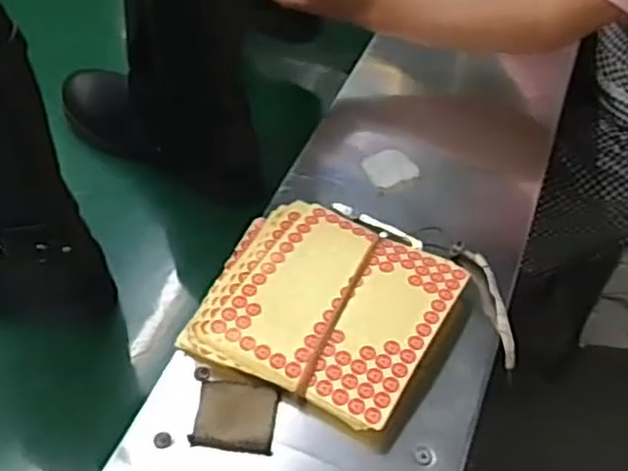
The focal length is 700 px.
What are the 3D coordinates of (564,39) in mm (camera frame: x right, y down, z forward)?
(265, -207, 736)

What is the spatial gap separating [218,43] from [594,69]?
0.578 m

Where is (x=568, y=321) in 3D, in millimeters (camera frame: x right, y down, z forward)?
(494, 167, 1349)

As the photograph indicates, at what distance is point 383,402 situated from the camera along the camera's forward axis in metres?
0.521

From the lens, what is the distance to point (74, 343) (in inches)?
24.56

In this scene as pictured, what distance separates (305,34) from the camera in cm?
85.0

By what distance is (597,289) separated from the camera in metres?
1.193

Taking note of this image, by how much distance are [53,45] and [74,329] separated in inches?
16.55

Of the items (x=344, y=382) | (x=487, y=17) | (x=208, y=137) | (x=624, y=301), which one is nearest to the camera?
(x=344, y=382)

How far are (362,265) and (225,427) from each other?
0.176 m

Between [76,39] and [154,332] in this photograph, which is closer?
[154,332]

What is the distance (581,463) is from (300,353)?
126.5cm

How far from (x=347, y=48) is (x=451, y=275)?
361 millimetres

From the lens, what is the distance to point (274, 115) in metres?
0.917

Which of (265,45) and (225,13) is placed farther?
(265,45)

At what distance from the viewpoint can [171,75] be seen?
1.987 ft

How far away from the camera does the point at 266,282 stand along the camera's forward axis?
0.587 m

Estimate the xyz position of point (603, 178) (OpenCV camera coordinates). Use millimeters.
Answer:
(400, -79, 961)

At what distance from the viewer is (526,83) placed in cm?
109.5

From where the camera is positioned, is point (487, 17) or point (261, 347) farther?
point (487, 17)

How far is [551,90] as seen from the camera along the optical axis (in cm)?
104.1

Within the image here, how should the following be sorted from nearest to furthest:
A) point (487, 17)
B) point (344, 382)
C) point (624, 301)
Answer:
point (344, 382)
point (487, 17)
point (624, 301)

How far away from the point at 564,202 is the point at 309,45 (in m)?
0.435
